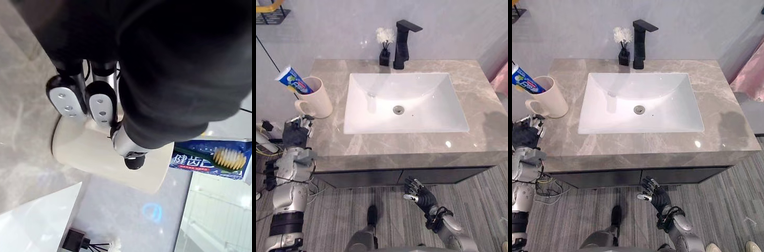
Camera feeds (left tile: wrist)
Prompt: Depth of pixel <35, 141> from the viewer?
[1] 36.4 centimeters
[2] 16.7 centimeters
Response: 2

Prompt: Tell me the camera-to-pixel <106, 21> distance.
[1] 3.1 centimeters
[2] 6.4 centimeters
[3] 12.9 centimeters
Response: 2

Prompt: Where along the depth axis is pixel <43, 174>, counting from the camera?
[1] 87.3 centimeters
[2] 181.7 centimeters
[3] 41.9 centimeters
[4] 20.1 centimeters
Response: 4

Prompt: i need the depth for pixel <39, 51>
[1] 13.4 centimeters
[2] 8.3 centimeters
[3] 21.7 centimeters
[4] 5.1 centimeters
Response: 1

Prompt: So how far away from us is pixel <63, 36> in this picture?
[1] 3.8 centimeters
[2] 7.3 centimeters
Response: 2

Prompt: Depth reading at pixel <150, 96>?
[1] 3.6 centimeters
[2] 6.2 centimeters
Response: 2

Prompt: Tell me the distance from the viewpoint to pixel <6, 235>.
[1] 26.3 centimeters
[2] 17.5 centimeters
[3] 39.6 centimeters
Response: 2

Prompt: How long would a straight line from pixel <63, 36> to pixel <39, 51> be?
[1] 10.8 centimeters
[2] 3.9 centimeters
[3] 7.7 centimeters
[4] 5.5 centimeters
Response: 3

